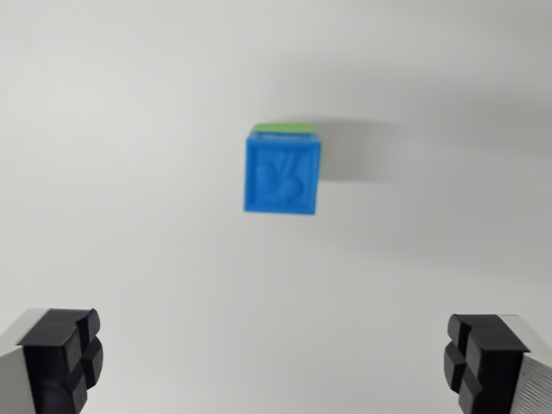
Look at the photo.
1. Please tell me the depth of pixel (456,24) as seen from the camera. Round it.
38 cm.
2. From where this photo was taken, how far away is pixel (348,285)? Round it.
45 cm.
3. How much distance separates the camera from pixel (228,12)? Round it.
38 cm.
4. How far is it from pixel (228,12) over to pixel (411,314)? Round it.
34 cm.
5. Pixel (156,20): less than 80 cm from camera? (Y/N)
Y.
